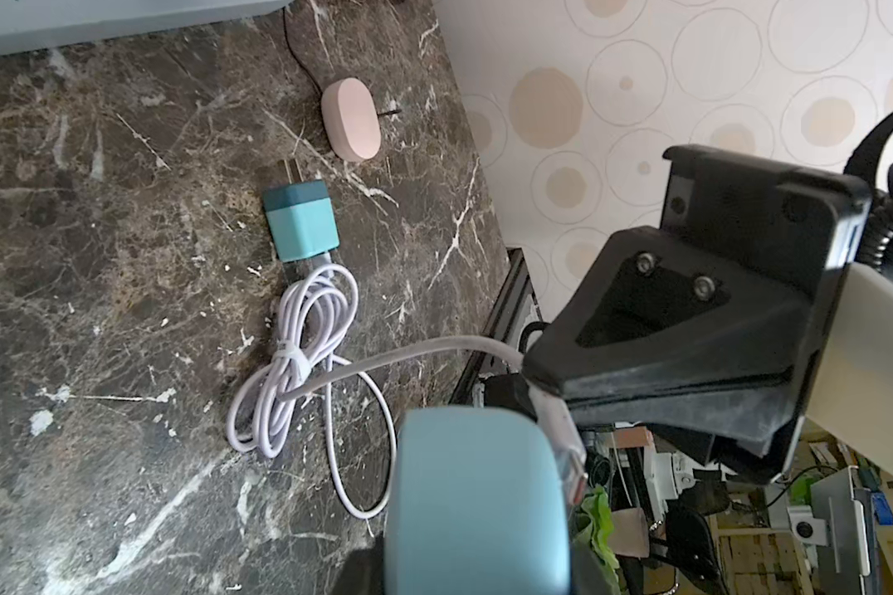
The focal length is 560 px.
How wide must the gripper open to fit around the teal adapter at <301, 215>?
41 mm.

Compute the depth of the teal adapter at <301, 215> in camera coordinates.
353 mm.

